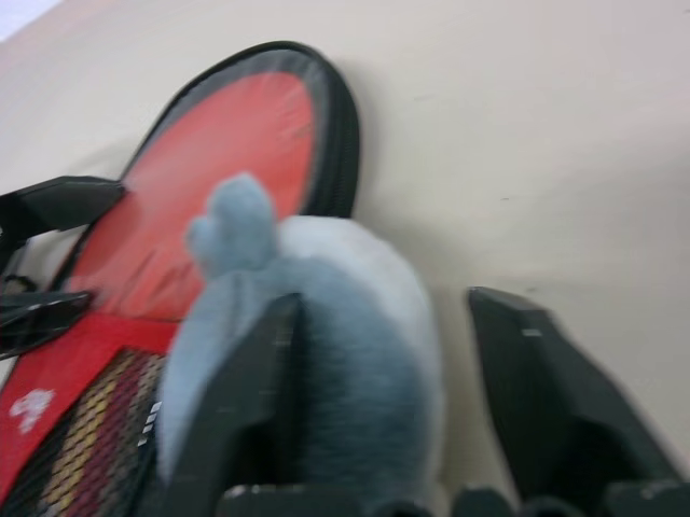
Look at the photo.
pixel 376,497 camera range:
3.0 inches.
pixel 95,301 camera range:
7.5 inches.
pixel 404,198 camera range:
6.0 inches.
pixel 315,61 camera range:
7.5 inches.
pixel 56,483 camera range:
5.5 inches.
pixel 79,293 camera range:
7.3 inches.
